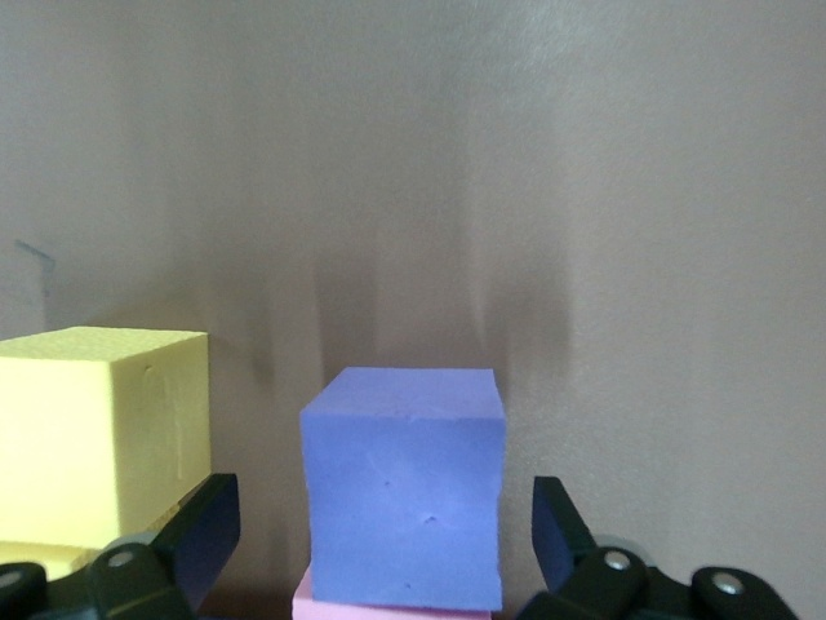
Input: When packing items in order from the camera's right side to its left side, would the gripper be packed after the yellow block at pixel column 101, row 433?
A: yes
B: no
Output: B
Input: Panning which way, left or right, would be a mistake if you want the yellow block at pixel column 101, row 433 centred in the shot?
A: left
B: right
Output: B
